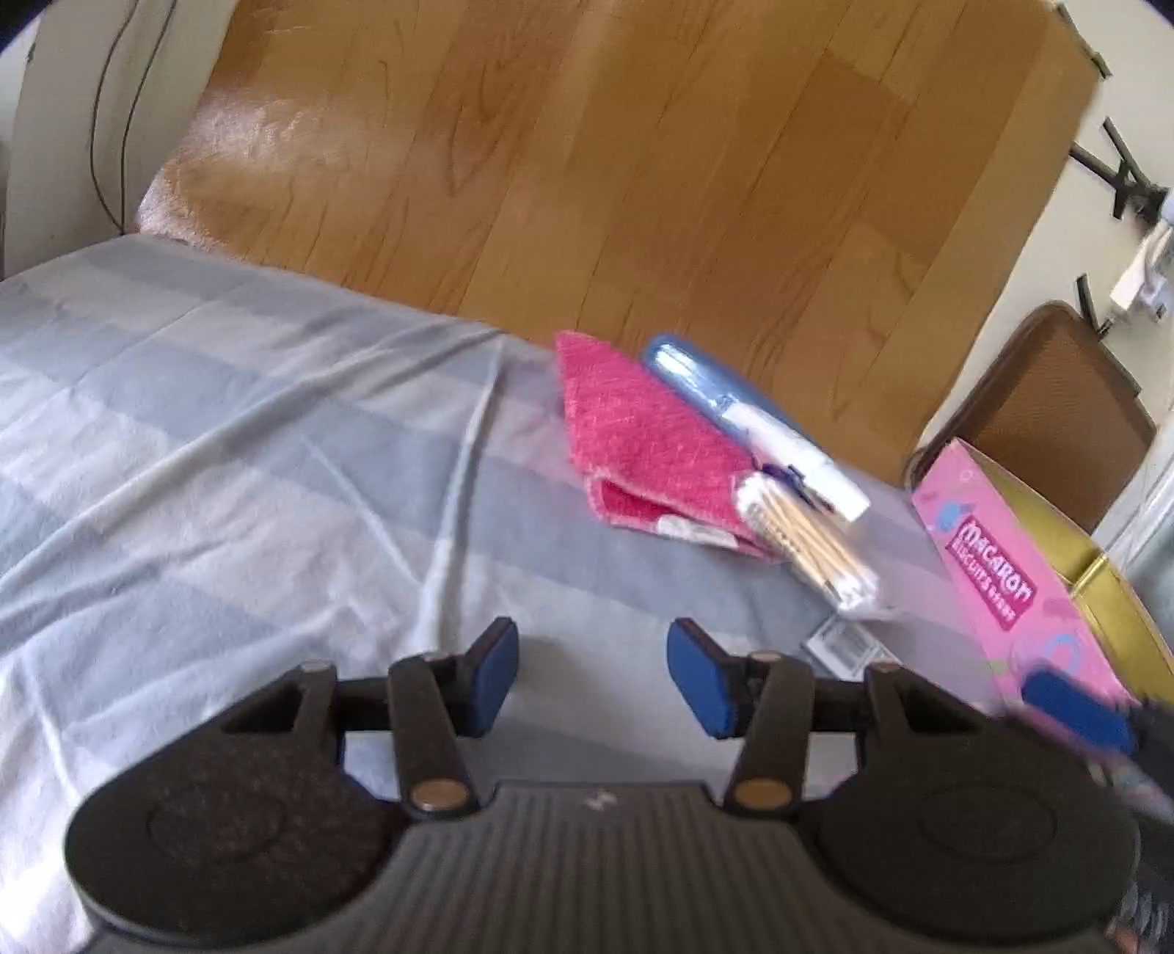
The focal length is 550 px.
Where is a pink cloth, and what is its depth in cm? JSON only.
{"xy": [658, 468], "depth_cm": 23.6}
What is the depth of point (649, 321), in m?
0.410
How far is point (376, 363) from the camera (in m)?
0.253
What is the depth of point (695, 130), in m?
0.335
